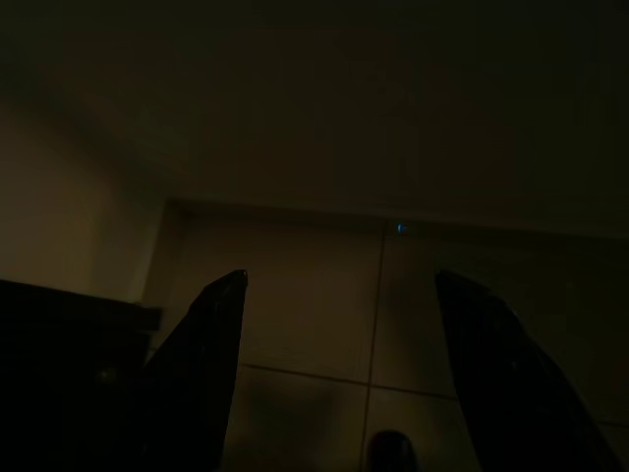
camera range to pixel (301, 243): 75.6 cm
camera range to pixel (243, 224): 77.5 cm
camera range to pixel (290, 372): 67.3 cm
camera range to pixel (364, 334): 67.6 cm
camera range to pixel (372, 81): 32.9 cm
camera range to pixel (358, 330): 67.9 cm
